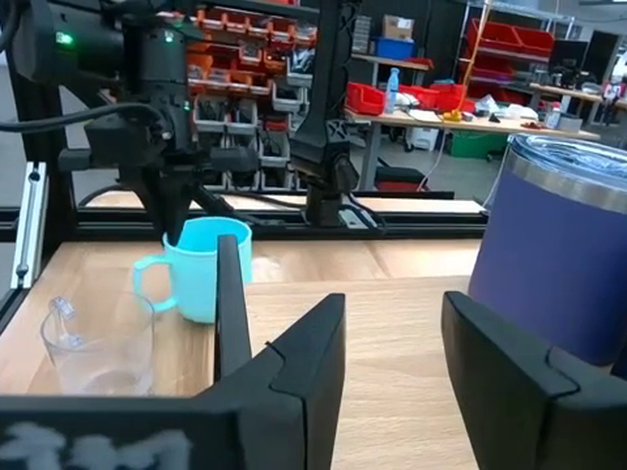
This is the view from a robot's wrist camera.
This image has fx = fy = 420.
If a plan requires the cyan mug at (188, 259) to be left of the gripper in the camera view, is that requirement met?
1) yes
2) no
1)
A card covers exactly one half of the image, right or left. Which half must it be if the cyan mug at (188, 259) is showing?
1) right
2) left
1)
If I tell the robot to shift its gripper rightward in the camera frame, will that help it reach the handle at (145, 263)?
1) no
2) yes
1)
